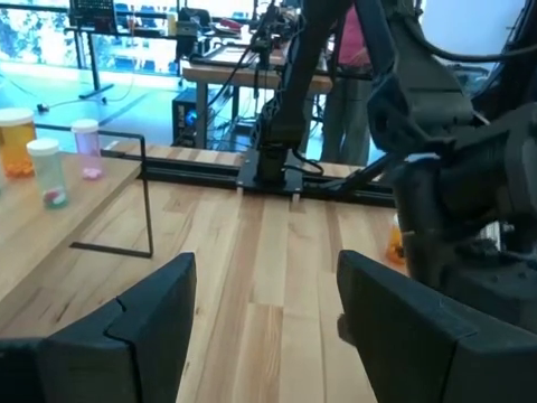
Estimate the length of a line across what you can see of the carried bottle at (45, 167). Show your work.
Actual size ≈ 6.5 cm
Edges: (41, 139), (53, 208)
Size in the image = √((53 − 41)² + (208 − 139)²) = 70 px
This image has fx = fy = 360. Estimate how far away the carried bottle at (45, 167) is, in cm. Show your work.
Distance = focal length × actual size ÷ size in the image = 360 × 6.5 ÷ 70 = 33.4 cm
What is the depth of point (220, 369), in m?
0.369
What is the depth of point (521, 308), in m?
0.220
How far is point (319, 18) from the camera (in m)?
0.475
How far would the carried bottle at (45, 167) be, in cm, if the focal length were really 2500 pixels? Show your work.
Distance = focal length × actual size ÷ size in the image = 2500 × 6.5 ÷ 70 = 232.1 cm
